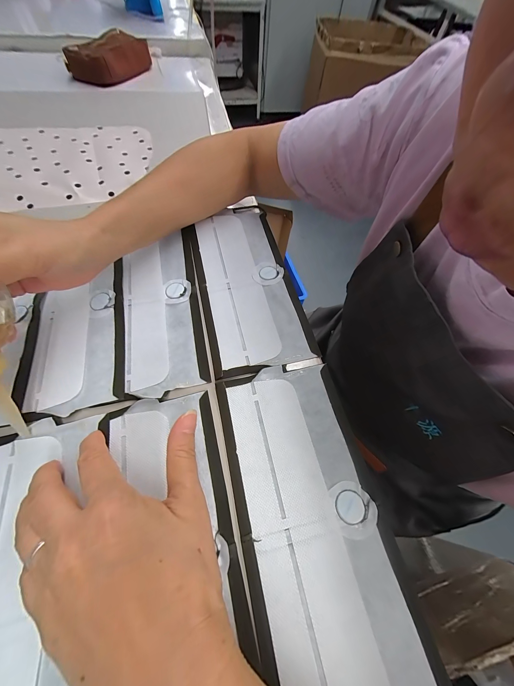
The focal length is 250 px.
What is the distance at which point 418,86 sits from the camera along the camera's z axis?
18.8cm

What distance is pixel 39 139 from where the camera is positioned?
17.57 inches

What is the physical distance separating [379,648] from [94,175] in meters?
0.633

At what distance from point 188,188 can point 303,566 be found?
35.7 centimetres

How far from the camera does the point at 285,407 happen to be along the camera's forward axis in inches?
8.85

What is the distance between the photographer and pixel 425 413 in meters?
0.224

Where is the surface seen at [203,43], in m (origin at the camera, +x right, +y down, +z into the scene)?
(-0.164, -0.924, 0.759)

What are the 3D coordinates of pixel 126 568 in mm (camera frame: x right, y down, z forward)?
(-64, 110, 120)

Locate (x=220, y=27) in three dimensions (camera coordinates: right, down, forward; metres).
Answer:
(-0.239, -2.089, 1.627)

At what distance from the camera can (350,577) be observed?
16.8 centimetres

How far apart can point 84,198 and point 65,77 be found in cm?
49.0

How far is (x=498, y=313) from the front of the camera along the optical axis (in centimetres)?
15.5

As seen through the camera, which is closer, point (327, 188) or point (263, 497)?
point (263, 497)

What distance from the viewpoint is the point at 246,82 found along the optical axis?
6.316 feet

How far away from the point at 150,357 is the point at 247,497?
155 millimetres

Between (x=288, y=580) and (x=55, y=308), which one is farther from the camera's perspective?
(x=55, y=308)

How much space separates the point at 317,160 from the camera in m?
0.255

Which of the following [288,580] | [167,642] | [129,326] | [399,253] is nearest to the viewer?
[167,642]

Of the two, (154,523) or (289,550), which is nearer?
(154,523)

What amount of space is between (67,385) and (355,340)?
31.8 cm

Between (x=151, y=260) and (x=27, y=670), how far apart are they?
0.331 meters

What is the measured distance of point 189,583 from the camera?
12.1 centimetres

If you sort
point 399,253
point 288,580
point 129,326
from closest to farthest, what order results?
point 288,580 → point 399,253 → point 129,326
